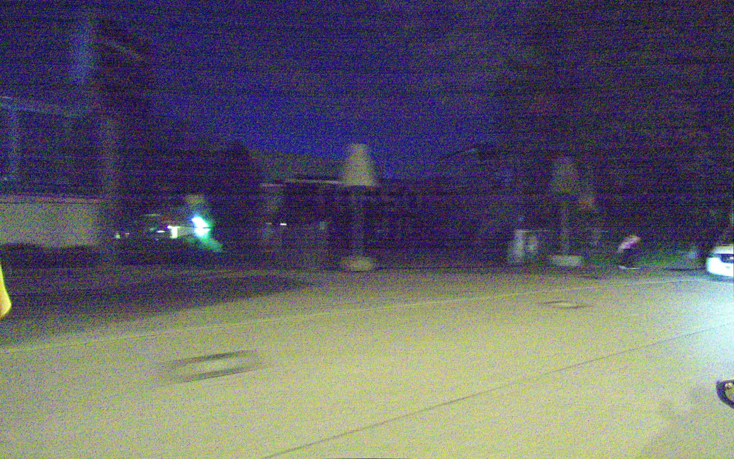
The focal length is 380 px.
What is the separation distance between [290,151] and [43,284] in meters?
59.8

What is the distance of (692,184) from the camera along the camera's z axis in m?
19.3

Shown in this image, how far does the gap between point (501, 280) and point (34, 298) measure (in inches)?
490

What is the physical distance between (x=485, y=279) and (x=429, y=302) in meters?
4.88

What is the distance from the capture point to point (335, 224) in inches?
1701

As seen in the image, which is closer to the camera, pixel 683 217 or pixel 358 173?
pixel 358 173

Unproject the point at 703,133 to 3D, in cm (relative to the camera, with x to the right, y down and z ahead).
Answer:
(1869, -531, 2107)

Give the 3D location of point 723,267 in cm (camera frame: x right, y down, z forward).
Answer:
(1300, 127, 1386)

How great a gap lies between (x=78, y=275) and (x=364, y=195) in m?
34.4

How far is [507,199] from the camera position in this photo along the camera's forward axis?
2980 centimetres

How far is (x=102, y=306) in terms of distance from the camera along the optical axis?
307 inches

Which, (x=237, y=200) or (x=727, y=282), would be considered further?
(x=237, y=200)

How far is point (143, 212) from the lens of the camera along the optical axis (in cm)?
1978

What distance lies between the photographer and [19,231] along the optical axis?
15265mm

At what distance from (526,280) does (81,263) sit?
16.7 metres

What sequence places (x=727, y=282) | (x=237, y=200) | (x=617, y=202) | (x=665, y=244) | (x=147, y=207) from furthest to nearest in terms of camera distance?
(x=237, y=200) → (x=617, y=202) → (x=665, y=244) → (x=147, y=207) → (x=727, y=282)

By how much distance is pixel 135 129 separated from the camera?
17.7m

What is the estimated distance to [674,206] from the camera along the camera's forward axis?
2176 centimetres

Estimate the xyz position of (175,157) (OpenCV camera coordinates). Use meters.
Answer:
(-9.85, -3.67, 19.08)

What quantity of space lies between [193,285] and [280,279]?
8.39 ft

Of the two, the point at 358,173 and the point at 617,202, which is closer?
the point at 358,173

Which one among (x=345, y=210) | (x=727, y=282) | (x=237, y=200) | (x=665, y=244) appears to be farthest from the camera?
(x=345, y=210)

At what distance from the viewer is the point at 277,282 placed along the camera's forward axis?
11.3m
